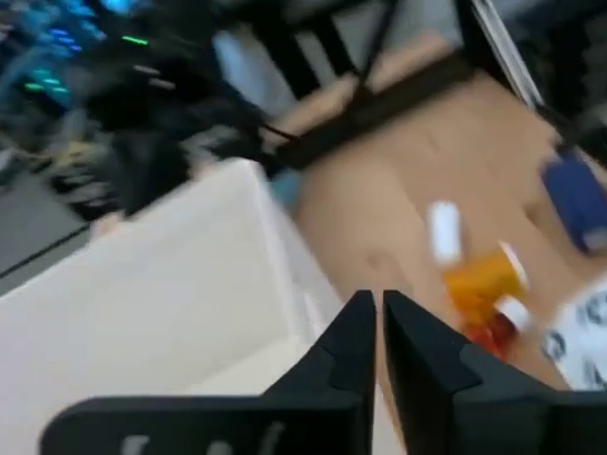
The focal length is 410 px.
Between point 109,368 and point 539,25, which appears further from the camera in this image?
point 539,25

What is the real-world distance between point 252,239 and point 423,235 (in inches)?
8.18

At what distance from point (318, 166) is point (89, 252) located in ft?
1.160

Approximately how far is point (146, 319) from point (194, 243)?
86 millimetres

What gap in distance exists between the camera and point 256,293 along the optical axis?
1.163 ft

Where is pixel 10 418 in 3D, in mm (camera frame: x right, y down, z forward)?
(-259, 171, 381)

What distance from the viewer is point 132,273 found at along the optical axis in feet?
1.064

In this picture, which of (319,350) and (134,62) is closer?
(319,350)

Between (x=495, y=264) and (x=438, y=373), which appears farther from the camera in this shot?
(x=495, y=264)

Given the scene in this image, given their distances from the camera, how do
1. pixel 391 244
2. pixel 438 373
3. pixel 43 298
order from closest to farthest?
pixel 438 373 → pixel 43 298 → pixel 391 244

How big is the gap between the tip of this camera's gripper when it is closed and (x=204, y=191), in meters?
0.220

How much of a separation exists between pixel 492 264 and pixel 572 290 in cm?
7.1

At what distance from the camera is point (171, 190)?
0.363 meters

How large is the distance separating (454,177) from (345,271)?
0.168 m

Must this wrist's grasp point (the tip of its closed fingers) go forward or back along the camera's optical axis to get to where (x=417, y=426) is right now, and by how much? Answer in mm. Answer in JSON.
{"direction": "back", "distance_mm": 35}

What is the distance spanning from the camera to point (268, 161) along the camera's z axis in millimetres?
613

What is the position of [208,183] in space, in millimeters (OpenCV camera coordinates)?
(-68, -31, 302)

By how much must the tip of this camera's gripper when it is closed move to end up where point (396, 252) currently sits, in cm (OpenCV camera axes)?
(8.5, 0.7, 33.9)

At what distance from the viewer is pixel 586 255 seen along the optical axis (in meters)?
0.344

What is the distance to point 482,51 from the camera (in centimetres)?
53.3

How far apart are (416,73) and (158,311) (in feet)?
1.531

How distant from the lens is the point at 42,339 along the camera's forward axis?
1.129 ft

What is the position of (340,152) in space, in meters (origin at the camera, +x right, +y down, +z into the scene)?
(0.055, -0.109, 0.593)

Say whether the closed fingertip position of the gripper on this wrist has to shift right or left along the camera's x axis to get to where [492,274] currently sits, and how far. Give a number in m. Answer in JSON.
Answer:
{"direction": "right", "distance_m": 0.146}

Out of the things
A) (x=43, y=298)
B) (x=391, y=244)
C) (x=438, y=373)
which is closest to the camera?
(x=438, y=373)

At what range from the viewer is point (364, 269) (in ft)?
1.491

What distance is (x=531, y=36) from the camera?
52.0 centimetres
